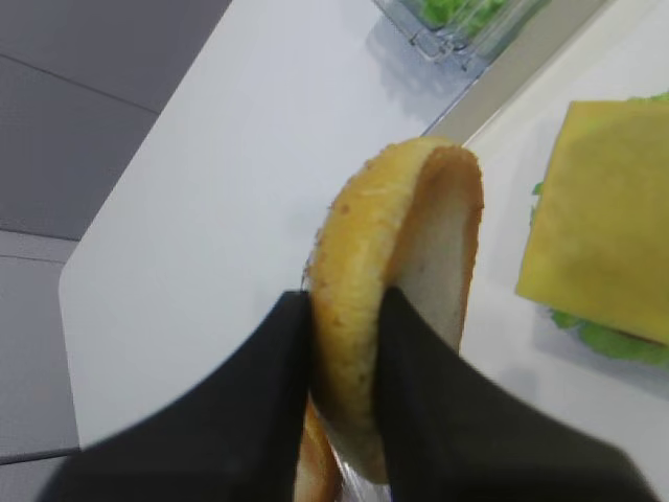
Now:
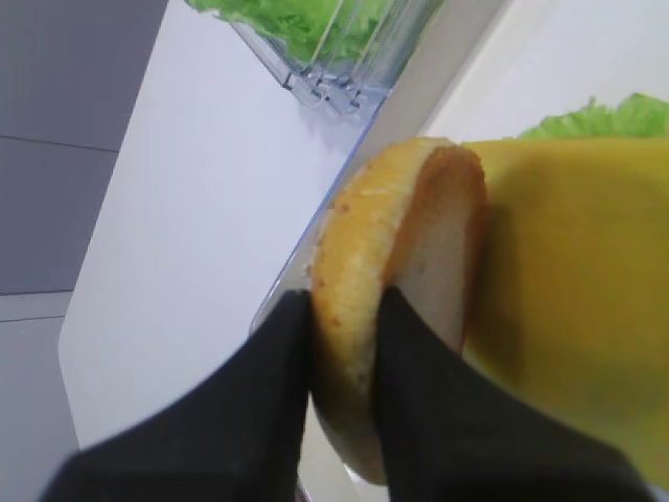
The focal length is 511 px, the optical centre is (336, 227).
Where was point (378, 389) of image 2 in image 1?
on the gripper
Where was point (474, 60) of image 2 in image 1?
[562, 52]
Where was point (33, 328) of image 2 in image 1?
[34, 269]
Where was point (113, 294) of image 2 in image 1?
[145, 235]
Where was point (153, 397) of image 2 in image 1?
[178, 331]
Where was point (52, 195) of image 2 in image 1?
[80, 141]
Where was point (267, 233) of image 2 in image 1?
[331, 185]
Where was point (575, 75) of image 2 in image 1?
[651, 72]
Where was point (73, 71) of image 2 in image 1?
[130, 27]
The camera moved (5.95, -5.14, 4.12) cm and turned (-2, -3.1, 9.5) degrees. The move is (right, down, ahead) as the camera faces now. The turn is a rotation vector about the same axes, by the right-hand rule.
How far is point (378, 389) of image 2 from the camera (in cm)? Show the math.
Match in image 1: it moves with the camera, so can't triangulate
Depth ≈ 10.5 cm
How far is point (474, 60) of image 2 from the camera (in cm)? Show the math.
Match in image 1: (562, 52)
Lens distortion: small
Corrected for the turn = (562, 52) rotated by (2, 3.1, -9.5) degrees = (564, -12)
Shift in x = 564 - 474 = 90 px
Pixels from centre = 564 - 336 = 228 px
Depth = (focal length · move right - pixels from centre · move ahead) / shift = (511 · 5.95 - 228 · 4.12) / 90 = (3040.45 - 939.36) / 90 = 2101.09 / 90 = 23.3 cm
